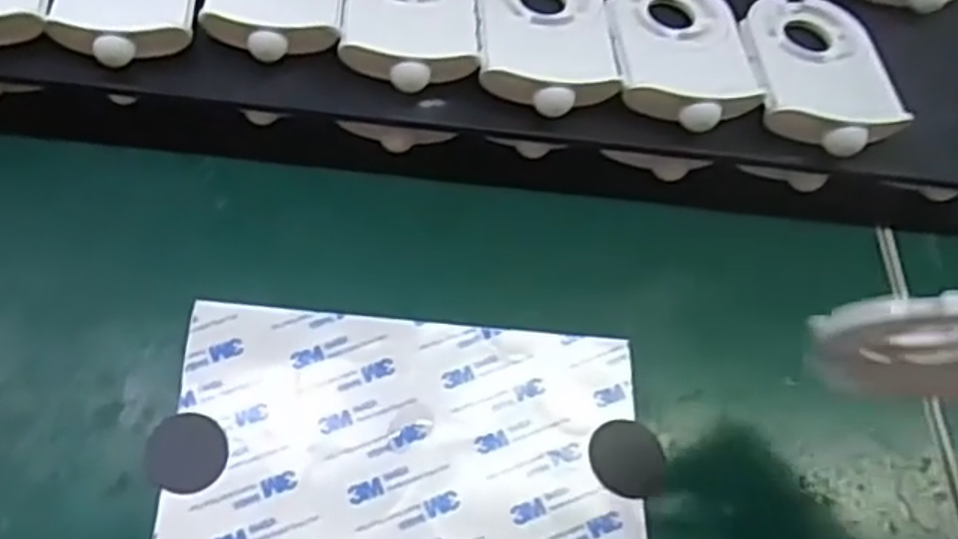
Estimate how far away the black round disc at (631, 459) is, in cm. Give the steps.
Edges: (626, 419), (626, 498)
Actual size: about 3.0 cm
Size in pixels = 498 - 419 = 79 px
Focal length: about 870 px
Distance = focal length * actual size / size in pixels = 870 * 3.0 / 79 = 33.0 cm
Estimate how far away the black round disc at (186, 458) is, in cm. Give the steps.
Edges: (144, 453), (228, 453)
Actual size: about 3.1 cm
Size in pixels = 228 - 144 = 84 px
Distance = focal length * actual size / size in pixels = 870 * 3.1 / 84 = 32.1 cm
